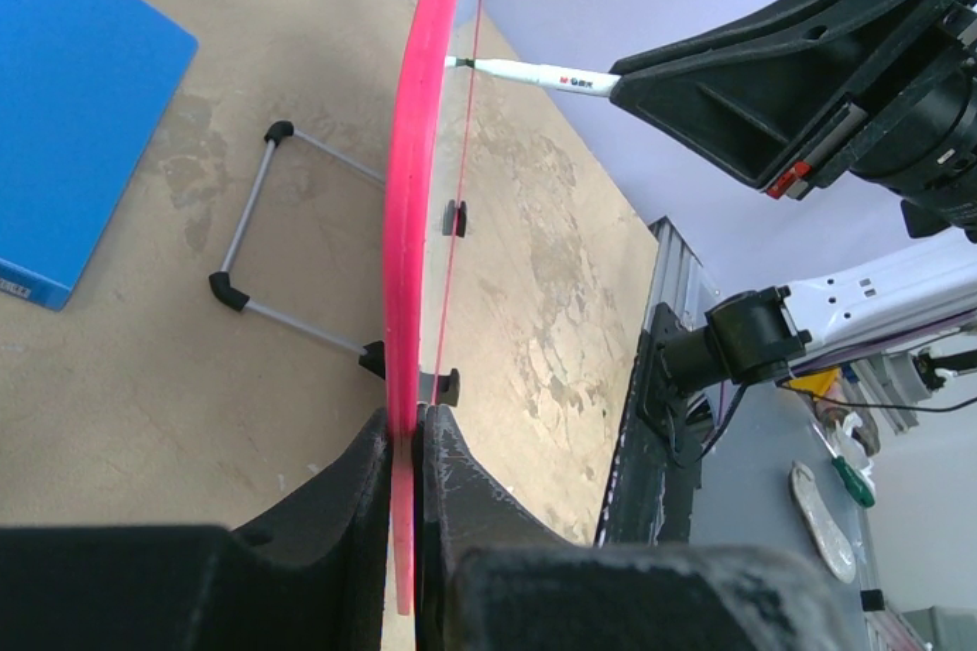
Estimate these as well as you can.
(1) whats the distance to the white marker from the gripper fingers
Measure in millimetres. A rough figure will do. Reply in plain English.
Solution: 191 millimeters away.
